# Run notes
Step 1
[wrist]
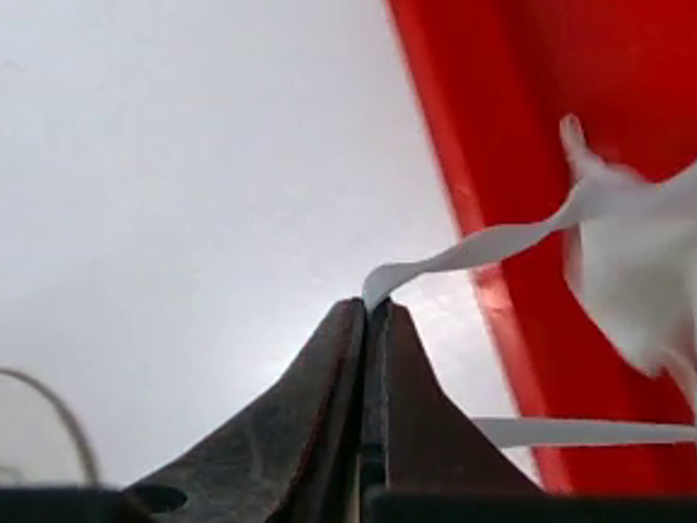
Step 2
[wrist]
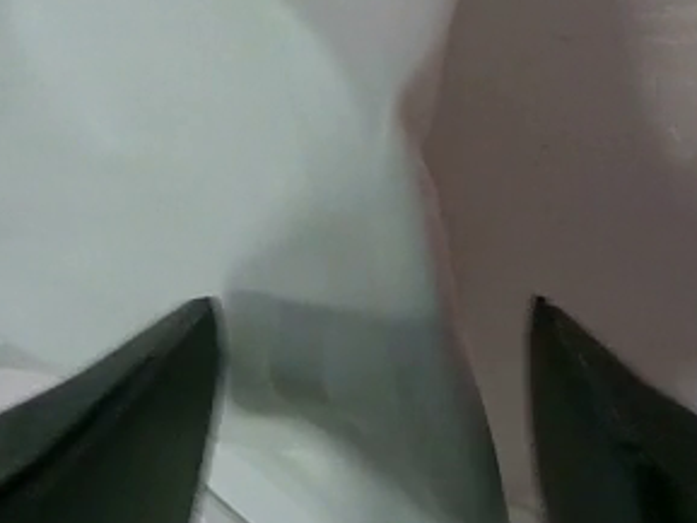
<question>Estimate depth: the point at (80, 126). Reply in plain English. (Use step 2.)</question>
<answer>The estimated depth of the point at (80, 126) from the camera is 17.5 centimeters.</answer>
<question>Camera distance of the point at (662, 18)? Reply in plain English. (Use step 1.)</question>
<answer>The point at (662, 18) sits 40.1 centimeters from the camera.</answer>
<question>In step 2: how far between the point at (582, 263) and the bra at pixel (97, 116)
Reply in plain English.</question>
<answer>The real-world distance between the point at (582, 263) and the bra at pixel (97, 116) is approximately 9.1 centimeters.</answer>
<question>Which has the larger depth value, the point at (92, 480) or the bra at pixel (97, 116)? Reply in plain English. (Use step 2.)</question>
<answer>Between the point at (92, 480) and the bra at pixel (97, 116), the greater distance from the camera belongs to the bra at pixel (97, 116).</answer>
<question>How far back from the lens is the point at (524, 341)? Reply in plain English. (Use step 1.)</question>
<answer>The camera is separated from the point at (524, 341) by 35.8 centimeters.</answer>
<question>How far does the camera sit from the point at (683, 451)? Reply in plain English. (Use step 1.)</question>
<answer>The estimated depth of the point at (683, 451) from the camera is 39.1 centimeters.</answer>
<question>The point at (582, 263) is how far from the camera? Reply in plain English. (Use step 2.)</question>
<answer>Looking through the camera, the point at (582, 263) is about 16.7 centimeters away.</answer>
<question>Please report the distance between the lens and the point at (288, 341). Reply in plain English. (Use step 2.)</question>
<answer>The camera sees the point at (288, 341) at a depth of 14.9 centimeters.</answer>
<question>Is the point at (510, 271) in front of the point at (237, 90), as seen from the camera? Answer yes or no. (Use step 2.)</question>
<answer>no</answer>
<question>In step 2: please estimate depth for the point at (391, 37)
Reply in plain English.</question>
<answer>The z-distance from the camera to the point at (391, 37) is 13.3 centimeters.</answer>
